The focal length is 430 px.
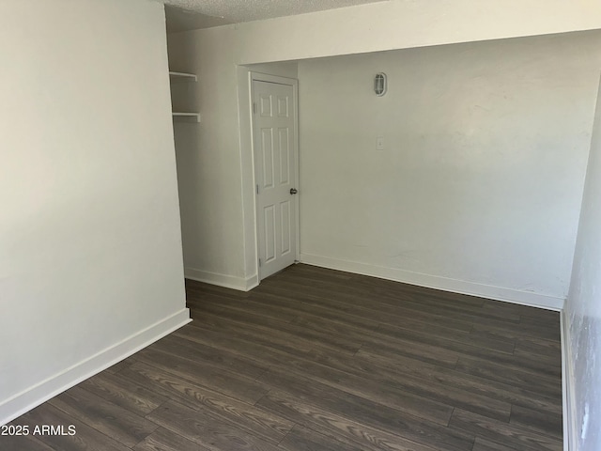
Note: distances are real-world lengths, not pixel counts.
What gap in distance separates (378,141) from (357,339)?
1913mm

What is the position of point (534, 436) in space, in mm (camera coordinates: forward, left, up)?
(2145, -1156, -1040)

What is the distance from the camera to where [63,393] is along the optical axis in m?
2.53

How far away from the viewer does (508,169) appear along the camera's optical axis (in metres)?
3.56

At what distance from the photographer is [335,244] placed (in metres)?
4.59

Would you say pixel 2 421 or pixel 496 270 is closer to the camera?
pixel 2 421

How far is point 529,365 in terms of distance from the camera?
2.79 m

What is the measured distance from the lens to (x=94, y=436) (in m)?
2.18

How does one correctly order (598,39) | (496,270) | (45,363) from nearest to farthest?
(45,363) < (598,39) < (496,270)

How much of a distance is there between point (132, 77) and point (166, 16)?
0.79m

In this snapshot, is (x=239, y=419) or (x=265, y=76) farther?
(x=265, y=76)

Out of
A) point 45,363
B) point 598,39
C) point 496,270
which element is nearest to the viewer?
point 45,363

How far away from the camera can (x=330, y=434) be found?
7.14ft

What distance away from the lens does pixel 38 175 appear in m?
2.30

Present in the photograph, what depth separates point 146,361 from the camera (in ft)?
9.38

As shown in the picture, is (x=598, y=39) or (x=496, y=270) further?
(x=496, y=270)

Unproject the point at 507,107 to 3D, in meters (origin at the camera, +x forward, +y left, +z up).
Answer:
(3.47, -1.65, 0.94)

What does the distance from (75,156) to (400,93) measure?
2723mm

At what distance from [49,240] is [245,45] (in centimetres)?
211

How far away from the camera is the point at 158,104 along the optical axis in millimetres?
2947

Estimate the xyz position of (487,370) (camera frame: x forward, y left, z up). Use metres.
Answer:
(2.73, -1.18, -0.91)

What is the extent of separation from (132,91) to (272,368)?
1.98 metres

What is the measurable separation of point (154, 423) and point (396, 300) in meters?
2.26
